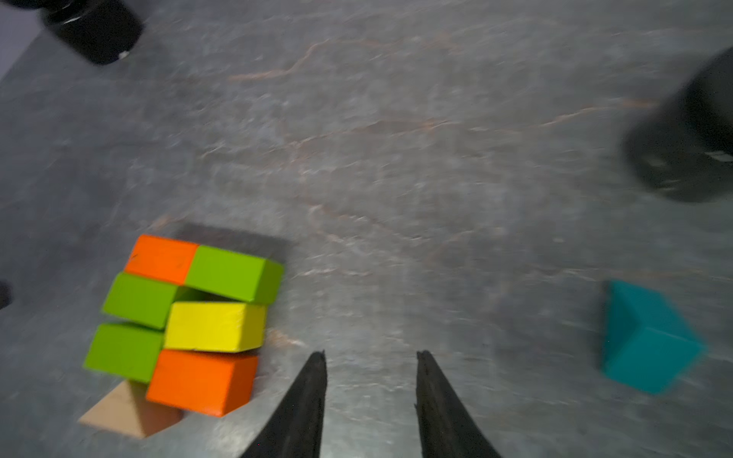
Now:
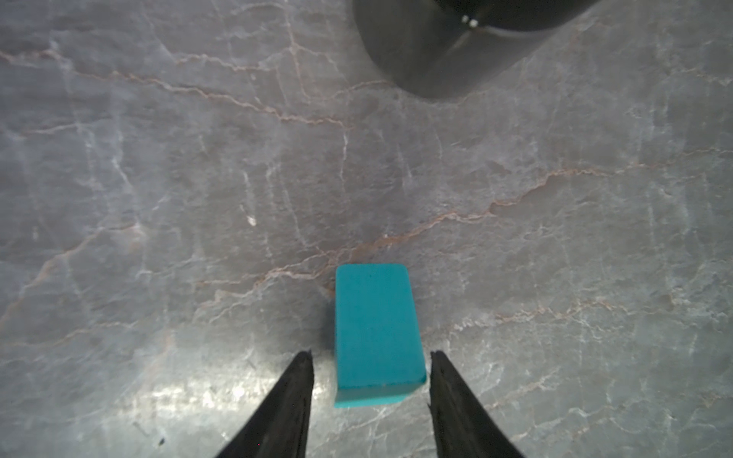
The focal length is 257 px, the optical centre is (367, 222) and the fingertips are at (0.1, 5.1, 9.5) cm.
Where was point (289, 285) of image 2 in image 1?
[576, 280]
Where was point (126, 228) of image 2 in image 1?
[495, 227]
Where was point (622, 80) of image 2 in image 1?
out of view
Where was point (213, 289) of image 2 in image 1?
[531, 268]
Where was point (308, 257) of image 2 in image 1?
[590, 268]
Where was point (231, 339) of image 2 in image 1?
[536, 300]
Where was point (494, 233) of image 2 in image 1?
out of view
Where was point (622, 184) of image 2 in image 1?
out of view
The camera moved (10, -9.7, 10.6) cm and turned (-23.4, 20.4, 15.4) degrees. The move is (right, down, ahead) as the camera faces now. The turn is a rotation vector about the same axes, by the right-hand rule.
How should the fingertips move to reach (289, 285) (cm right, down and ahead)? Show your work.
Match in image 1: (576, 280)
Lens distortion: small
Without the rotation = (576, 280) rotated by (23.4, -20.4, -15.4) degrees = (451, 135)
Disparity in x = 451 - 289 = 162 px
Pixels from centre = 451 - 367 = 84 px
Depth = (focal length * move right - pixels from centre * move ahead) / disparity = (257 * 10 - 84 * 10.6) / 162 = (2570 - 890.4) / 162 = 1679.6 / 162 = 10.4 cm
Right of the camera ~ -3.2 cm
Down from the camera ~ 2.4 cm
From the fingertips = (right, down, depth) - fingertips = (-3.2, 2.4, 10.4) - (0.1, 5.1, 9.5) = (-3.3, -2.7, 0.9) cm
Would the fingertips close on that exact spot? no
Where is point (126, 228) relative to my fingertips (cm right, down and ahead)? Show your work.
Match in image 1: (495, 227)
Lens distortion: small
Without the rotation = (495, 227) rotated by (23.4, -20.4, -15.4) degrees = (384, 99)
Disparity in x = 384 - 126 = 258 px
Pixels from centre = 384 - 367 = 17 px
Depth = (focal length * move right - pixels from centre * move ahead) / disparity = (257 * 10 - 17 * 10.6) / 258 = (2570 - 180.2) / 258 = 2389.8 / 258 = 9.3 cm
Right of the camera = (x - centre x) * depth / focal length = (126 - 367) * 9.3 / 257 = -8.7 cm
Down from the camera = (y - centre y) * depth / focal length = (228 - 222) * 9.3 / 257 = 0.2 cm
From the fingertips = (right, down, depth) - fingertips = (-8.7, 0.2, 9.3) - (0.1, 5.1, 9.5) = (-8.8, -4.9, -0.2) cm
Would the fingertips close on that exact spot? no
